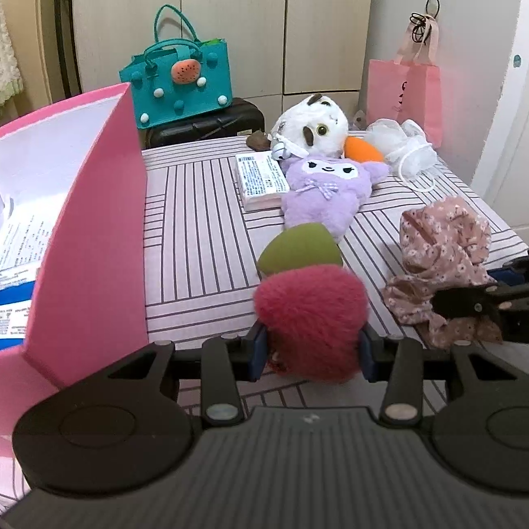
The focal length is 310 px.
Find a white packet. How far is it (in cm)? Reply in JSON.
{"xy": [261, 182], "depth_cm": 25.6}
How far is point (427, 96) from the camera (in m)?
0.729
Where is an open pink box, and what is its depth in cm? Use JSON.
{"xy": [90, 229], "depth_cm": 10.5}
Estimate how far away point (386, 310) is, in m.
0.198
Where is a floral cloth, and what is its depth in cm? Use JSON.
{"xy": [441, 254], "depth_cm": 17.2}
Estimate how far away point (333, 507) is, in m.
0.036
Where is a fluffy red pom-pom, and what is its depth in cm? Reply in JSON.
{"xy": [311, 319], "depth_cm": 12.6}
